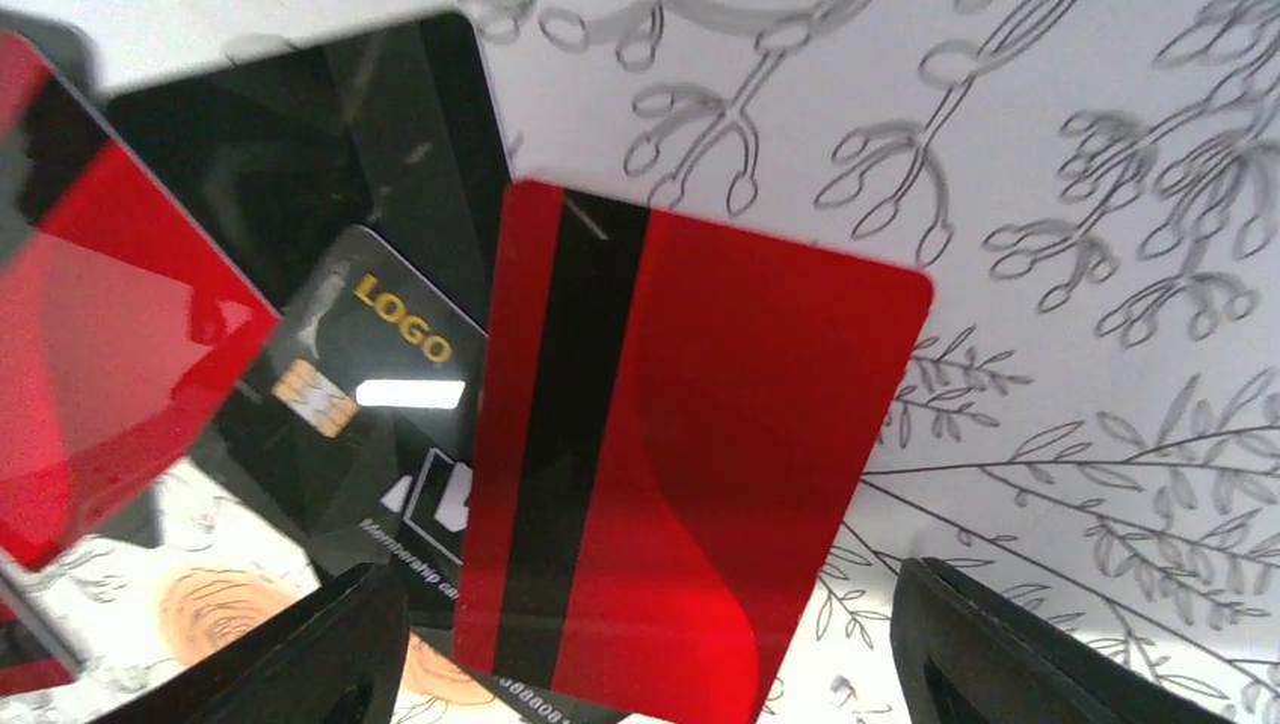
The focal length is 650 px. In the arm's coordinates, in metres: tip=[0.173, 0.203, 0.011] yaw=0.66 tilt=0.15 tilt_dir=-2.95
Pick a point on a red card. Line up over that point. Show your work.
Red card: pixel (699, 343)
Going straight down, the gripper lands at: (662, 568)
Offset right in the picture ~ 0.005 m
Offset up in the picture ~ 0.038 m
Picture right, in the arm's axes = (cos(yaw), sin(yaw)) = (cos(0.66), sin(0.66)) = (0.790, 0.613)
Picture up, in the arm's axes = (-sin(yaw), cos(yaw)) = (-0.613, 0.790)
Move = offset right * picture right + offset up * picture up = 0.005 * (0.790, 0.613) + 0.038 * (-0.613, 0.790) = (-0.019, 0.033) m
Target = tip + move = (0.173, 0.203) + (-0.019, 0.033) = (0.154, 0.236) m
Distance to move = sqrt((-0.019)**2 + 0.033**2) = 0.038 m
Lined up already (within 0.02 m)? 0.038 >= 0.02, so no
